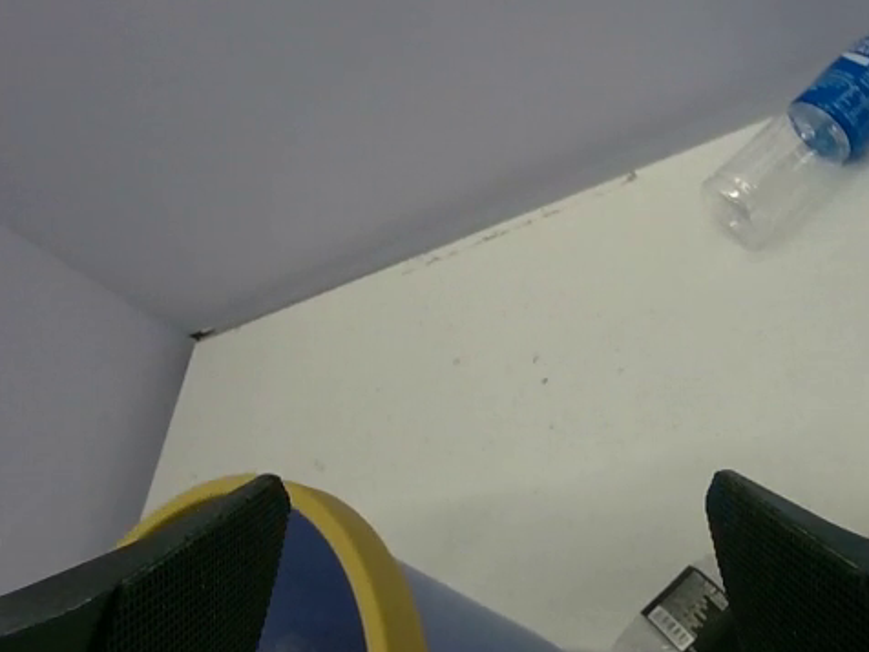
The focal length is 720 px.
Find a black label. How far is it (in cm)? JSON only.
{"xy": [691, 614], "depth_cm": 40.5}
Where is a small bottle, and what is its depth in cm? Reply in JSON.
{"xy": [787, 168], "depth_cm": 55.9}
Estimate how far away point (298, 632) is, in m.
0.41
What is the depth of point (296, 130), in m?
0.71
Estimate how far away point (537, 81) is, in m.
0.64
